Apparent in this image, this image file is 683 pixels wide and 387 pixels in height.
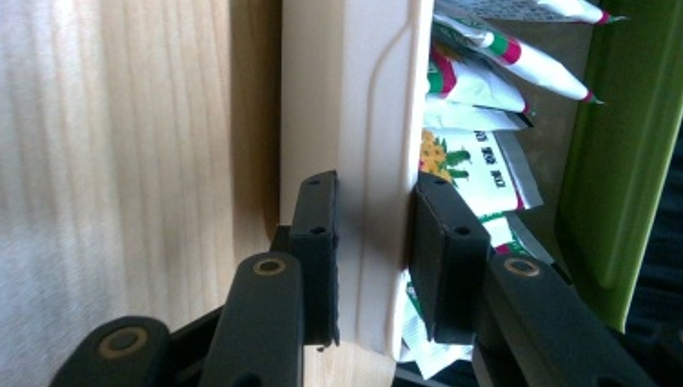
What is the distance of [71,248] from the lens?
8.2 centimetres

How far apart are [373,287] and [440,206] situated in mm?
28

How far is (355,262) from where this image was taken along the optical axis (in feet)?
0.324

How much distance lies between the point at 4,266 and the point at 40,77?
0.035m

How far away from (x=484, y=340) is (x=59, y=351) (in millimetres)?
87

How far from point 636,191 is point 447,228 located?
0.097 m

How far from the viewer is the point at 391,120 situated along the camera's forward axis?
0.090 meters

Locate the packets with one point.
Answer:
[471, 169]

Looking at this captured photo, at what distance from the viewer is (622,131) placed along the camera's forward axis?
150 mm

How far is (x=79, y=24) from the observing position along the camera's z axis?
0.076m

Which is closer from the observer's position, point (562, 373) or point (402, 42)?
point (562, 373)

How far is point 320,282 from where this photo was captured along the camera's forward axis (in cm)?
7.6

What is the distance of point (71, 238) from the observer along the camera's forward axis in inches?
3.21

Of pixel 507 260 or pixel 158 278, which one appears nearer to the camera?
pixel 507 260

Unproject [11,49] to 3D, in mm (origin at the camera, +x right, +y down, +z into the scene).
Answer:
(-57, -25, 66)

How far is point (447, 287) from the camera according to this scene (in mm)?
76

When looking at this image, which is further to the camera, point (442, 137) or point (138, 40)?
point (442, 137)

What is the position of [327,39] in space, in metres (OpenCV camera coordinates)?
(-0.003, -0.038, 0.096)
